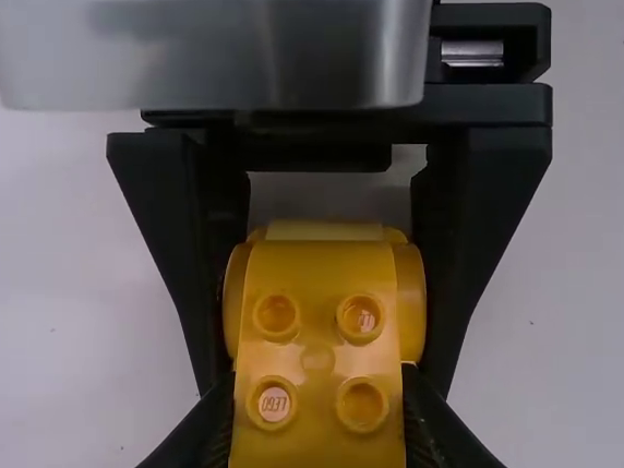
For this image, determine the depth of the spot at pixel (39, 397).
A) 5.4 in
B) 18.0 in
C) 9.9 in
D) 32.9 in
A) 5.4 in

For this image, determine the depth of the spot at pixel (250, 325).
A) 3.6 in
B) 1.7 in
A) 3.6 in

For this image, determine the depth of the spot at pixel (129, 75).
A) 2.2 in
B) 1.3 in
A) 2.2 in

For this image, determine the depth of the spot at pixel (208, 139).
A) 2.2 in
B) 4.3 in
B) 4.3 in

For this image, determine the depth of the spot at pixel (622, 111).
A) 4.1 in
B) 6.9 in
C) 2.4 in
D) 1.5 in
B) 6.9 in

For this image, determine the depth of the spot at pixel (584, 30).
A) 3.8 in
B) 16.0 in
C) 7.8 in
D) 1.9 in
C) 7.8 in

